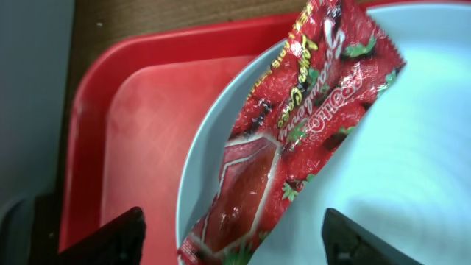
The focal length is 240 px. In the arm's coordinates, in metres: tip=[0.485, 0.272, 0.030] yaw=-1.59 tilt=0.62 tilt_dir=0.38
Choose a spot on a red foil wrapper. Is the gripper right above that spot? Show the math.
Red foil wrapper: pixel (294, 132)
Where the gripper would land: (236, 216)
Error right in the picture ≈ 0.024 m
Error up in the picture ≈ 0.035 m
Picture right, in the arm's axes = (cos(yaw), sin(yaw)) = (cos(-1.59), sin(-1.59)) = (-0.019, -1.000)
Picture up, in the arm's axes = (-sin(yaw), cos(yaw)) = (1.000, -0.019)
Move = error right · picture right + error up · picture up = 0.024 · (-0.019, -1.000) + 0.035 · (1.000, -0.019) = (0.035, -0.025) m
Target = tip + move = (0.485, 0.272) + (0.035, -0.025) = (0.520, 0.247) m
Length of the move = √(0.035² + (-0.025)²) = 0.043 m
Lined up (within 0.02 m)? 0.043 ≥ 0.02, so no
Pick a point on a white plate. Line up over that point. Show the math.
White plate: pixel (412, 148)
Where the gripper would land: (236, 216)
Error right in the picture ≈ 0.075 m
Error up in the picture ≈ 0.029 m
Picture right, in the arm's axes = (cos(yaw), sin(yaw)) = (cos(-1.59), sin(-1.59)) = (-0.019, -1.000)
Picture up, in the arm's axes = (-sin(yaw), cos(yaw)) = (1.000, -0.019)
Move = error right · picture right + error up · picture up = 0.075 · (-0.019, -1.000) + 0.029 · (1.000, -0.019) = (0.028, -0.076) m
Target = tip + move = (0.485, 0.272) + (0.028, -0.076) = (0.513, 0.196) m
Length of the move = √(0.028² + (-0.076)²) = 0.081 m
Already lined up (within 0.02 m)? 0.081 ≥ 0.02, so no
